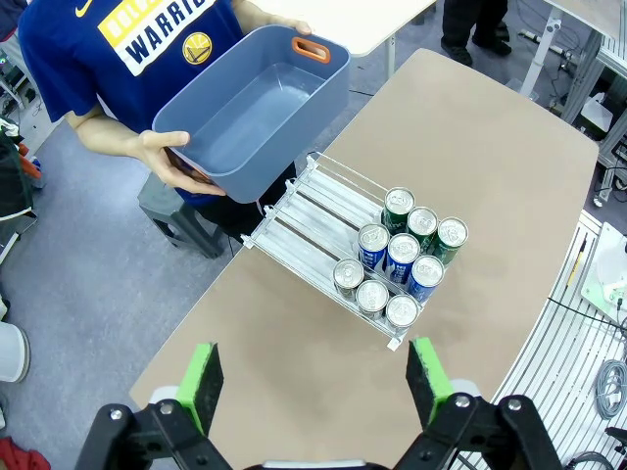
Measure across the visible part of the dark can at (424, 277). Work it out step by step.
Real span ≈ 4.7 cm
Edge pixels: (412, 268), (436, 286)
Span in the image = sqrt((436 - 412)^2 + (286 - 268)^2) = 30 px
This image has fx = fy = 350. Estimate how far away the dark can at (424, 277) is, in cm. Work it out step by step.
Distance = focal length * real span / span in the image = 350 * 4.7 / 30 = 54.8 cm
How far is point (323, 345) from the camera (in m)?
0.651
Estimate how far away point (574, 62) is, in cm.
190.3
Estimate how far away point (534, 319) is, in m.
0.602
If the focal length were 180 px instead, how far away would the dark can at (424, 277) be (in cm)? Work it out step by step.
Distance = focal length * real span / span in the image = 180 * 4.7 / 30 = 28.2 cm
